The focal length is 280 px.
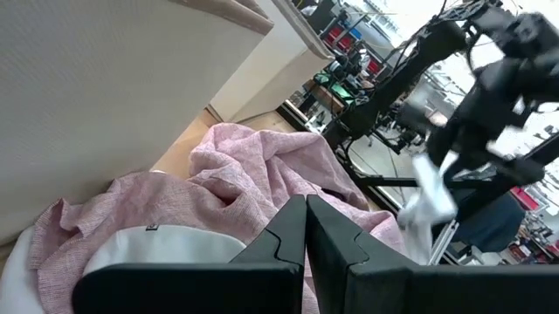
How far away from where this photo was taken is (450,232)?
2.355 feet

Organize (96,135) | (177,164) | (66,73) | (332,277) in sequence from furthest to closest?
(177,164) > (96,135) > (66,73) > (332,277)

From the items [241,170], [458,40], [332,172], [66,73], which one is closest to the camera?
[66,73]

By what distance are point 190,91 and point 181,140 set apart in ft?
0.705

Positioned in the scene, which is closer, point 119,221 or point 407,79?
point 119,221

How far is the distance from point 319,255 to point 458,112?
1.232ft

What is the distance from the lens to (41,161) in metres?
0.133

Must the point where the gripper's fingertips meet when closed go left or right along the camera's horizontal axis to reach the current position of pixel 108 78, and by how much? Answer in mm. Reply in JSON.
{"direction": "left", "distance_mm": 82}

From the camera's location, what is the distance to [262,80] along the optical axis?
0.460 m

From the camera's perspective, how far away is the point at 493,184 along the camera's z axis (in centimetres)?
67.5

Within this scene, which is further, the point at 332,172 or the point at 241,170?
the point at 332,172

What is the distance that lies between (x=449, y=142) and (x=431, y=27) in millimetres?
361

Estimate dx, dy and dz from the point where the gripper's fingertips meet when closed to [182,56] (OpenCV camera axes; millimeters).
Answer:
(-61, -72, 34)

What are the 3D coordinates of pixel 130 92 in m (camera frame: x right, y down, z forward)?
(-0.074, -0.033, 0.137)

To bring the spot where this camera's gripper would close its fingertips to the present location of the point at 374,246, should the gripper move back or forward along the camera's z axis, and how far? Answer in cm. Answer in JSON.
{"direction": "back", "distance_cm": 4.4}

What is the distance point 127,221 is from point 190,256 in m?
0.060

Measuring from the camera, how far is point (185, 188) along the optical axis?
22.9 centimetres

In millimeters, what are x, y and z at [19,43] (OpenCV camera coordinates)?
(-72, -32, 77)

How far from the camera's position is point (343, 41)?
11.731ft

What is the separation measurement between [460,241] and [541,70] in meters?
2.312

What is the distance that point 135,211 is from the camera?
0.690 feet

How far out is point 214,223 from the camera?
0.206m

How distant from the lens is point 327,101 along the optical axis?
1.790m

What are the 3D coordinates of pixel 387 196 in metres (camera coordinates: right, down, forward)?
(0.305, 0.107, 0.813)

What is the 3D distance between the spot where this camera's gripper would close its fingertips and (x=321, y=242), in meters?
0.032

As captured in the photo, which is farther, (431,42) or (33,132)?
(431,42)

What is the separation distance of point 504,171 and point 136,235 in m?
0.418
